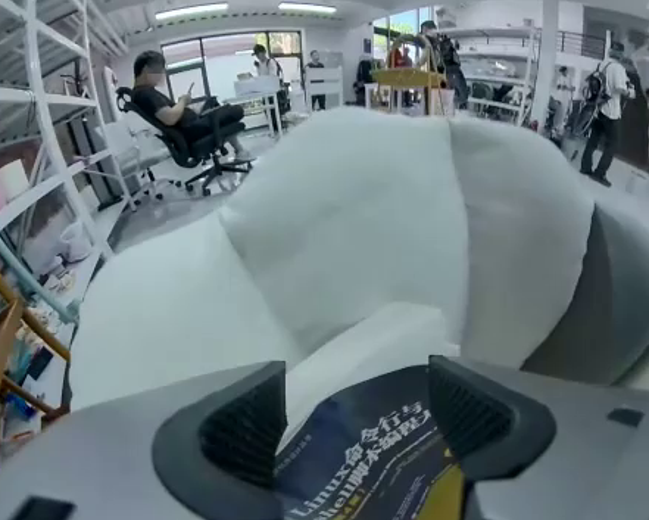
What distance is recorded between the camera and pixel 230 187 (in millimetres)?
1851

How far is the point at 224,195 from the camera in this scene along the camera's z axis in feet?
5.675

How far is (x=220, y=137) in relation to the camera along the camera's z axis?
60.55 inches

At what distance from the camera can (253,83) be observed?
2721 mm

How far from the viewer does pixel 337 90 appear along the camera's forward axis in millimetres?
1734

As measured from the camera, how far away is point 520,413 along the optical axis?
4.0 cm

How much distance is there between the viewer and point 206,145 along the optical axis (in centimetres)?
153.1

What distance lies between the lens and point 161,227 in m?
1.447

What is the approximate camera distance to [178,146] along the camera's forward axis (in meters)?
1.432
